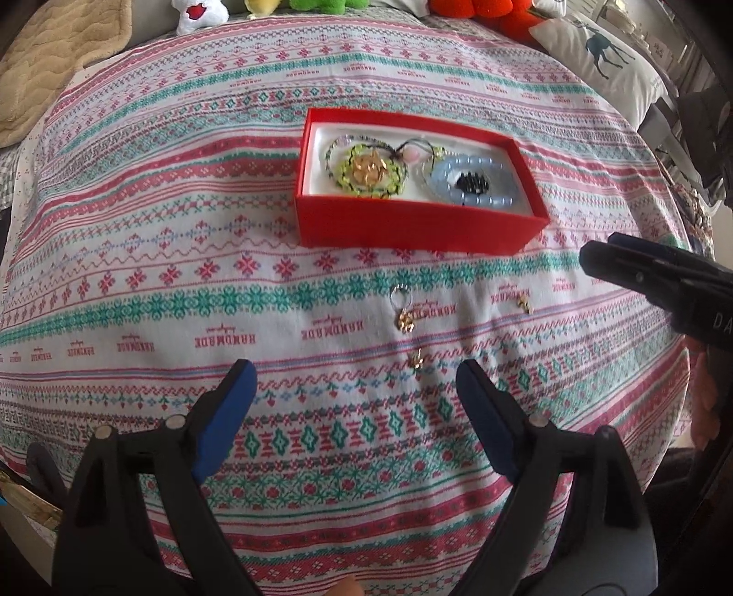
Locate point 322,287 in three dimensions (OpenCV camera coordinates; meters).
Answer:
(-0.021, -0.002, 0.186)

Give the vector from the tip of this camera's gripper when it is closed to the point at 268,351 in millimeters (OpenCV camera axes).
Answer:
(-53, 3, 34)

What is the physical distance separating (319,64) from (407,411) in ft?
1.25

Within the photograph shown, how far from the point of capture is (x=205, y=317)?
15.9cm

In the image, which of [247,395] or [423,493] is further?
[423,493]

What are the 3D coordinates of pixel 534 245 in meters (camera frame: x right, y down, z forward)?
(0.165, -0.041, 0.218)

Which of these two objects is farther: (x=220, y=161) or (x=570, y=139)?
(x=570, y=139)

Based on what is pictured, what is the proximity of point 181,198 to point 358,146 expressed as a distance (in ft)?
0.47

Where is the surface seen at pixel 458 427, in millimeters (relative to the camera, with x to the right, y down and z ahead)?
(67, 89, 158)

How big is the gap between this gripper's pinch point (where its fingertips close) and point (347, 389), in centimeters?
4.3

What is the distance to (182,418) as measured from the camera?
0.07 meters

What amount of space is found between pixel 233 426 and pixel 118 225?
203 mm

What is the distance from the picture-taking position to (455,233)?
184mm

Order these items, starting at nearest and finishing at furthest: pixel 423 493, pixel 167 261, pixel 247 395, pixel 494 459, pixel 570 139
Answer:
pixel 494 459 < pixel 247 395 < pixel 423 493 < pixel 167 261 < pixel 570 139

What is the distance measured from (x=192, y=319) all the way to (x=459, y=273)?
0.19m

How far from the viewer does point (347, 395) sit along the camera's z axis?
0.16 meters

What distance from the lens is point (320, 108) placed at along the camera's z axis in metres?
0.18

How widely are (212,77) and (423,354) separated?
0.39 metres

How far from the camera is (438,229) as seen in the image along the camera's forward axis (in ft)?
0.59

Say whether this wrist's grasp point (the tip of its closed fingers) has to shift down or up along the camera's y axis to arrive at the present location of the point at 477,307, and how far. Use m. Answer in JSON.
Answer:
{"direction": "up", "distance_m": 0.022}

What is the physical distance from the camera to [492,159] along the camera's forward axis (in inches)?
7.81

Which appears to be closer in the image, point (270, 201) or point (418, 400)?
point (418, 400)

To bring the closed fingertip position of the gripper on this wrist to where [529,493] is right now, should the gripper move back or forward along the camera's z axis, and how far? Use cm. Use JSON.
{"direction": "back", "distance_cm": 8.8}

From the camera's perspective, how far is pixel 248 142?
0.691 ft

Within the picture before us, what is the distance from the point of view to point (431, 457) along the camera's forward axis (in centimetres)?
15.0

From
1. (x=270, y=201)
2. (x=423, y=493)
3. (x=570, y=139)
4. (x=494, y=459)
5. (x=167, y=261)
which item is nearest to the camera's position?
(x=494, y=459)

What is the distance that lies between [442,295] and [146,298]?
20.7 cm
